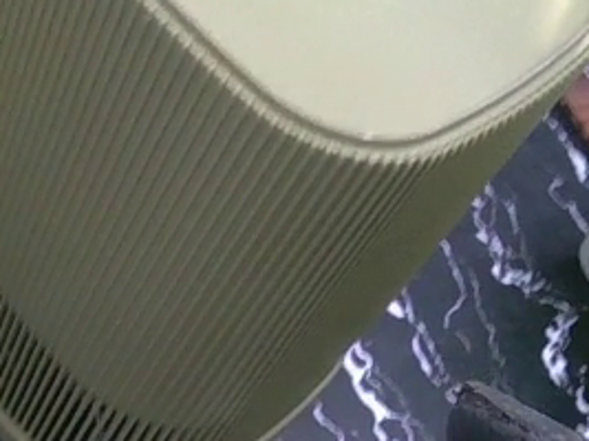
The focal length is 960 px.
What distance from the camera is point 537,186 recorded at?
77.1cm

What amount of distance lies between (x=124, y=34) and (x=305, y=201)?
0.256 feet

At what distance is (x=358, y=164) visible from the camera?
0.30m

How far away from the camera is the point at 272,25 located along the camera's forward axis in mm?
305

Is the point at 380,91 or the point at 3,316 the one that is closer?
the point at 380,91

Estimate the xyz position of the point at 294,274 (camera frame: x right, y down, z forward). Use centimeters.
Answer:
(-0.1, 1.9, 34.0)

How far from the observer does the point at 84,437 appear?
44.7 cm

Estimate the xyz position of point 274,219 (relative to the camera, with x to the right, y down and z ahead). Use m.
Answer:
(-0.007, 0.000, 0.315)

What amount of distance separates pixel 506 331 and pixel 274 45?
43.0 centimetres

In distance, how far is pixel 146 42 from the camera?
0.30 m

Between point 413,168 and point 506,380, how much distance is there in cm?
38.6

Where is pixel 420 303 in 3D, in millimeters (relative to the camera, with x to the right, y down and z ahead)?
(83, 57, 663)

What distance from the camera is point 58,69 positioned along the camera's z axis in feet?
1.08

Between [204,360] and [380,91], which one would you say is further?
[204,360]

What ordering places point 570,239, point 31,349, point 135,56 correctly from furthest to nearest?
point 570,239 > point 31,349 > point 135,56

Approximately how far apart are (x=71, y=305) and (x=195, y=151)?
12.0cm

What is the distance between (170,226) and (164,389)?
9.9 centimetres

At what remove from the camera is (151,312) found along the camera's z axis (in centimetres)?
36.6

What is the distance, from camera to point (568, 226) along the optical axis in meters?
0.76

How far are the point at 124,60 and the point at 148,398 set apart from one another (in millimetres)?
164

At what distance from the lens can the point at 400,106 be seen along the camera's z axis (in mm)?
307

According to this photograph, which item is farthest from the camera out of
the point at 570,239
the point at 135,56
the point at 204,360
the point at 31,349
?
the point at 570,239

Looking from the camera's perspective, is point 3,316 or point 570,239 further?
point 570,239
